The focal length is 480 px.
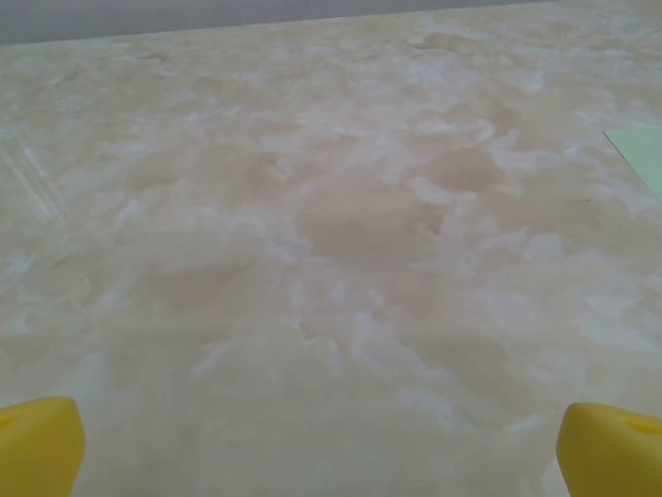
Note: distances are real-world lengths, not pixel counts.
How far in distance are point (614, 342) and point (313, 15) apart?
0.360m

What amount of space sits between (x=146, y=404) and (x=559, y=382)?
15.1 centimetres

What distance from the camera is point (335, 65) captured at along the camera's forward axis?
339 millimetres

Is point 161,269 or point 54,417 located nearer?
point 54,417

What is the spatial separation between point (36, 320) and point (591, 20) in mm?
421

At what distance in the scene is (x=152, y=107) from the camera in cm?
31.6

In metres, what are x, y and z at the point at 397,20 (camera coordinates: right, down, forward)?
(0.053, -0.182, 0.385)

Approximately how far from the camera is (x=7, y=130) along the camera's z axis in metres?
0.308

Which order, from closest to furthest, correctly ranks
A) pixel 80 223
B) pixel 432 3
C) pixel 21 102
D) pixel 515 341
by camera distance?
pixel 515 341, pixel 80 223, pixel 21 102, pixel 432 3

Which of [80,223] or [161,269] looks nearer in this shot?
[161,269]

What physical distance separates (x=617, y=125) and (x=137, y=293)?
0.892ft

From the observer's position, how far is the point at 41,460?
8.0cm

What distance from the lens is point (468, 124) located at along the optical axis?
28.3cm

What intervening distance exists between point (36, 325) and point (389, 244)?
0.523 ft

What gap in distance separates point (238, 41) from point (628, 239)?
302 mm

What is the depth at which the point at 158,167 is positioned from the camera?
0.893 ft

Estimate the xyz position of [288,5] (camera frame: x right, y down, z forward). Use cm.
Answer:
(-3.6, -20.8, 41.0)

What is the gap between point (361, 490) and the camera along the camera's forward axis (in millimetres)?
154

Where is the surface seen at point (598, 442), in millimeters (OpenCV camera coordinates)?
(45, 33, 83)

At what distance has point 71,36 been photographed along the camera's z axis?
0.408 m

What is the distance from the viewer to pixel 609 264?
0.209 m

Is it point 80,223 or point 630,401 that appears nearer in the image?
point 630,401

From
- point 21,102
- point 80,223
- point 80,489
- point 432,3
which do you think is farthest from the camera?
point 432,3
